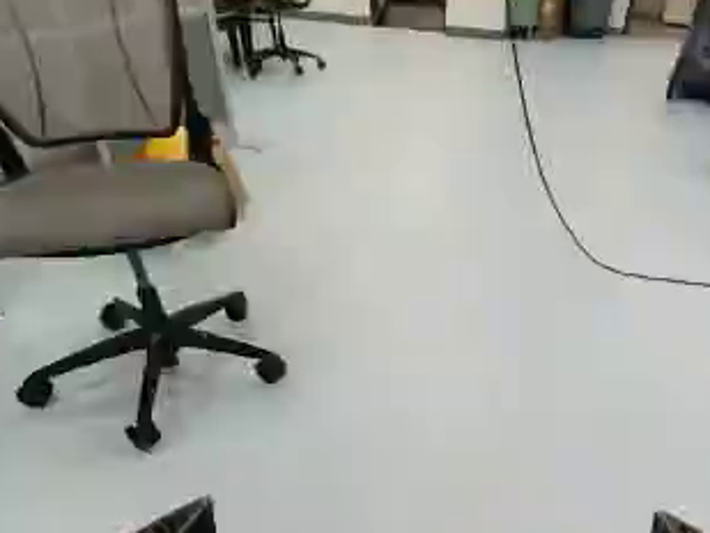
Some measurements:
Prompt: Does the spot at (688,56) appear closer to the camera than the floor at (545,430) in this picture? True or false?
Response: False.

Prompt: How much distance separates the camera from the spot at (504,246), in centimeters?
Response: About 235.1 cm.

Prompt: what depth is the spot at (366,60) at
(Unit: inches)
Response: About 237.0 in.

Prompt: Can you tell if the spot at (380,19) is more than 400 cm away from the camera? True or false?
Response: True.

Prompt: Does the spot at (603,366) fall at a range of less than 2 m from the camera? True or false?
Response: True.

